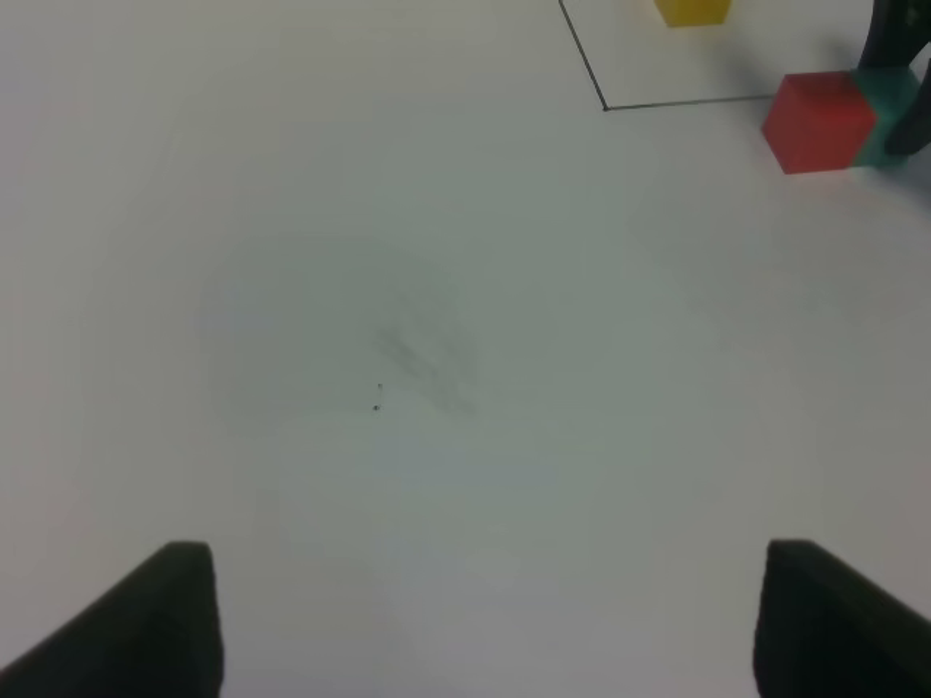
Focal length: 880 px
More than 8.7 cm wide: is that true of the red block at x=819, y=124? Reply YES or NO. NO.
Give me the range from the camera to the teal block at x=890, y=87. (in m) The range from the camera to the teal block at x=890, y=87 is 0.491 m.
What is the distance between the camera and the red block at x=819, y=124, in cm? In camera coordinates, the red block at x=819, y=124 has a depth of 47.7 cm.
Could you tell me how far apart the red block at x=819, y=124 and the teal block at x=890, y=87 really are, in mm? In the real scene, the red block at x=819, y=124 and the teal block at x=890, y=87 are separated by 53 mm, point to point.
